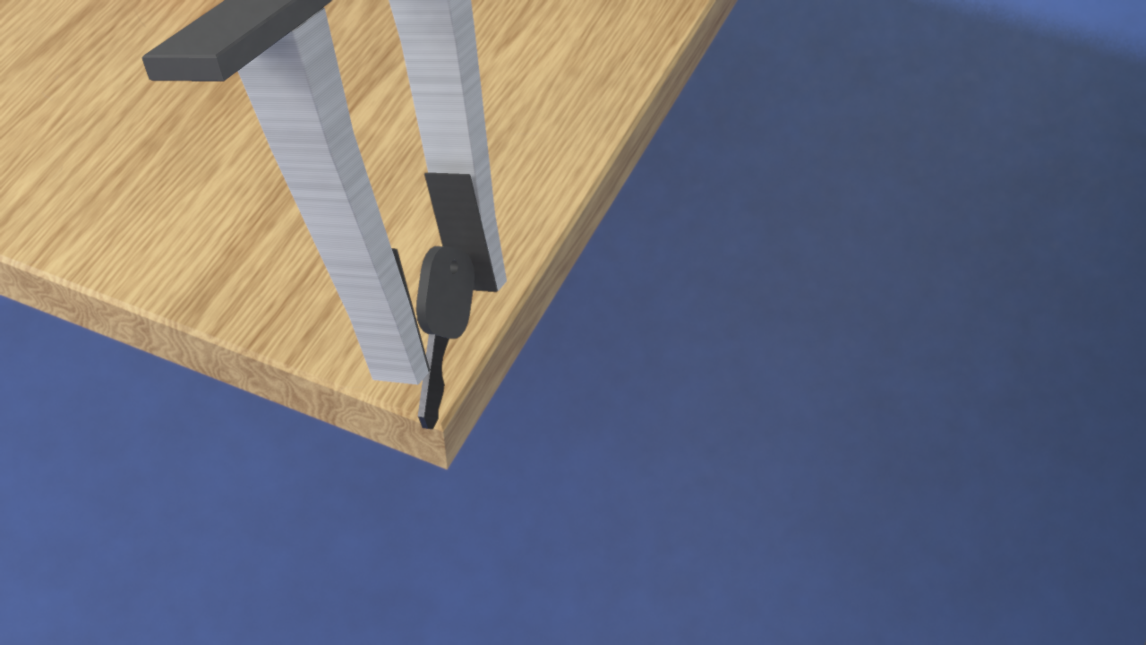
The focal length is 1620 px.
am i right that the key at x=441, y=317 is further from camera than point x=248, y=30
Reply YES or NO. YES
Say the depth of point x=636, y=306. Answer in centimetres. 153.7cm
depth of point x=478, y=94
Answer in centimetres. 43.4cm
Is point x=721, y=69 or point x=371, y=334 the nearer one? point x=371, y=334
what depth is point x=675, y=223 at
Answer in centimetres. 160.6cm
From where this photo was taken, how far away is point x=1120, y=433? Answer in centimetres. 144.3cm
